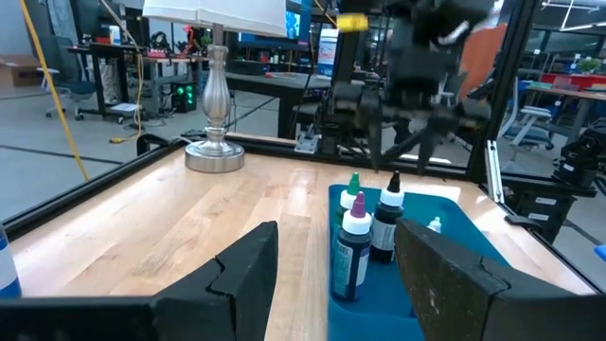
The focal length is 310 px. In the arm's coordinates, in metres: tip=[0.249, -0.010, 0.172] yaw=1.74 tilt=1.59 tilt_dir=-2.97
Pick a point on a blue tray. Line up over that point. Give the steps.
Blue tray: at (377, 317)
Going straight down, the gripper lands: below the image
Error right in the image ~ 0.059 m
Error up in the image ~ 0.087 m
Image right, in the arm's axes = (cos(yaw), sin(yaw)) = (cos(1.74), sin(1.74)) = (-0.168, 0.986)
Image up, in the arm's axes = (-sin(yaw), cos(yaw)) = (-0.986, -0.168)
Move = error right * image right + error up * image up = 0.059 * (-0.168, 0.986) + 0.087 * (-0.986, -0.168) = (-0.096, 0.044) m
New position = tip + move = (0.249, -0.010) + (-0.096, 0.044) = (0.153, 0.034) m
Distance to move = sqrt((-0.096)**2 + 0.044**2) = 0.106 m
Lined up before the move (within 0.02 m)? 0.106 >= 0.02, so no
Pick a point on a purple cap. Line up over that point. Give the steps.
Purple cap: at (358, 209)
Going straight down, the gripper lands: below the image
Error right in the image ~ 0.051 m
Error up in the image ~ 0.181 m
Image right, in the arm's axes = (cos(yaw), sin(yaw)) = (cos(1.74), sin(1.74)) = (-0.168, 0.986)
Image up, in the arm's axes = (-sin(yaw), cos(yaw)) = (-0.986, -0.168)
Move = error right * image right + error up * image up = 0.051 * (-0.168, 0.986) + 0.181 * (-0.986, -0.168) = (-0.187, 0.020) m
New position = tip + move = (0.249, -0.010) + (-0.187, 0.020) = (0.062, 0.010) m
Distance to move = sqrt((-0.187)**2 + 0.020**2) = 0.188 m
Lined up before the move (within 0.02 m)? 0.188 >= 0.02, so no
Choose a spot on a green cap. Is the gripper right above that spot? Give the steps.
Green cap: at (354, 183)
Going straight down, the gripper lands: below the image
Error right in the image ~ 0.053 m
Error up in the image ~ 0.231 m
Image right, in the arm's axes = (cos(yaw), sin(yaw)) = (cos(1.74), sin(1.74)) = (-0.168, 0.986)
Image up, in the arm's axes = (-sin(yaw), cos(yaw)) = (-0.986, -0.168)
Move = error right * image right + error up * image up = 0.053 * (-0.168, 0.986) + 0.231 * (-0.986, -0.168) = (-0.237, 0.013) m
New position = tip + move = (0.249, -0.010) + (-0.237, 0.013) = (0.012, 0.003) m
Distance to move = sqrt((-0.237)**2 + 0.013**2) = 0.237 m
Lined up (within 0.02 m)? 0.237 >= 0.02, so no
